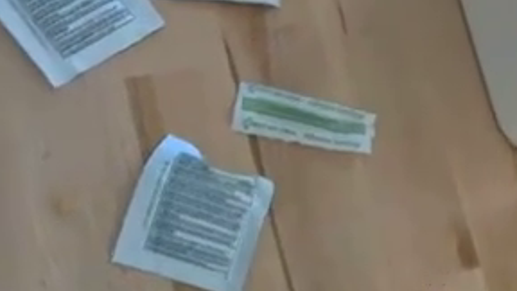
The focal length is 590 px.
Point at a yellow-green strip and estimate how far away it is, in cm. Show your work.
Pixel: (304, 115)
Opposite edges: (233, 104), (374, 134)
Size in pixels = sqrt((374 - 233)^2 + (134 - 104)^2) = 144 px
Actual size: about 6.2 cm
Depth = focal length * actual size / size in pixels = 590 * 6.2 / 144 = 25.4 cm
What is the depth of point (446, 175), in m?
0.267
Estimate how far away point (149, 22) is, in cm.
24.1
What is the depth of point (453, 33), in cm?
28.2
